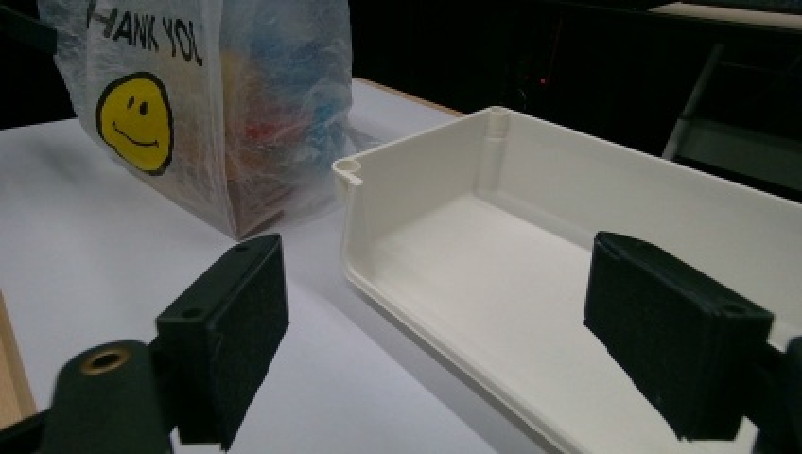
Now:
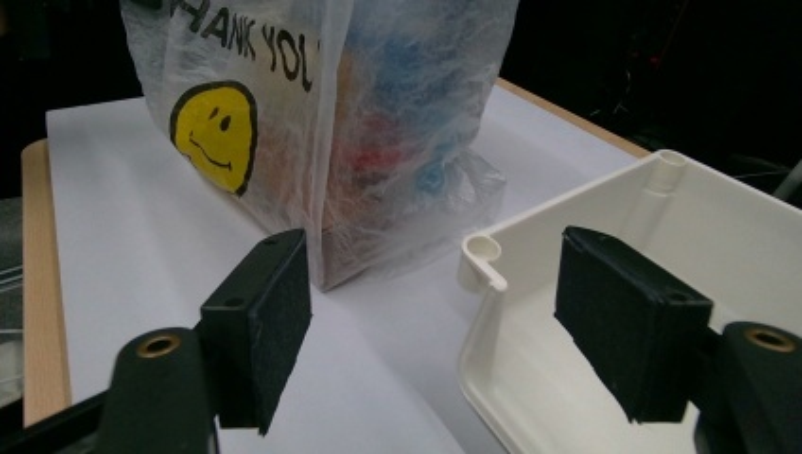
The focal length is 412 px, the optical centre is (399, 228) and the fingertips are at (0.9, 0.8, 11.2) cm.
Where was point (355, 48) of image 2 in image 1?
[230, 28]
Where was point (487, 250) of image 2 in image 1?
[351, 167]
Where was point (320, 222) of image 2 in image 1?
[224, 170]
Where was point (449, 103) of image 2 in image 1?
[312, 66]
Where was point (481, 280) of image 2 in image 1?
[346, 185]
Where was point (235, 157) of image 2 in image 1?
[158, 134]
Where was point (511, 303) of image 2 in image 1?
[389, 230]
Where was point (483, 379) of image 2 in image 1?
[366, 271]
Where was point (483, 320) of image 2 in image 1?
[350, 213]
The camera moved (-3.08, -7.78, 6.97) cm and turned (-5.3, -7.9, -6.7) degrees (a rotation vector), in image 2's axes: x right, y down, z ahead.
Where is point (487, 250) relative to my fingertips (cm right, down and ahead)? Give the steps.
Same point in image 1: (351, 167)
Lens distortion: small
Without the rotation = (351, 167) rotated by (5.3, 7.9, 6.7) degrees = (417, 126)
Shift in y = 126 - 250 = -124 px
Pixels from centre = 126 - 228 = -102 px
Depth = (focal length * move down - pixels from centre * move ahead) / shift = (412 * (-7.78) - (-102) * 6.97) / (-124) = (-3205.36 - (-710.94)) / (-124) = -2494.42 / (-124) = 20.1 cm
Right of the camera = (x - centre x) * depth / focal length = (487 - 399) * 20.1 / 412 = 4.3 cm
Down from the camera = (y - centre y) * depth / focal length = (250 - 228) * 20.1 / 412 = 1.1 cm
Offset = (right, down, depth) - fingertips = (4.3, 1.1, 20.1) - (0.9, 0.8, 11.2) = (3.4, 0.3, 8.9) cm
Between the fingers? no
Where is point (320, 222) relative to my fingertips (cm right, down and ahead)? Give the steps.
Same point in image 1: (224, 170)
Lens distortion: small
Without the rotation = (224, 170) rotated by (5.3, 7.9, 6.7) degrees = (295, 118)
Shift in y = 118 - 222 = -104 px
Pixels from centre = 118 - 228 = -110 px
Depth = (focal length * move down - pixels from centre * move ahead) / shift = (412 * (-7.78) - (-110) * 6.97) / (-104) = (-3205.36 - (-766.7)) / (-104) = -2438.66 / (-104) = 23.4 cm
Right of the camera = (x - centre x) * depth / focal length = (320 - 399) * 23.4 / 412 = -4.5 cm
Down from the camera = (y - centre y) * depth / focal length = (222 - 228) * 23.4 / 412 = -0.3 cm
Offset = (right, down, depth) - fingertips = (-4.5, -0.3, 23.4) - (0.9, 0.8, 11.2) = (-5.4, -1.1, 12.2) cm
Between the fingers? no
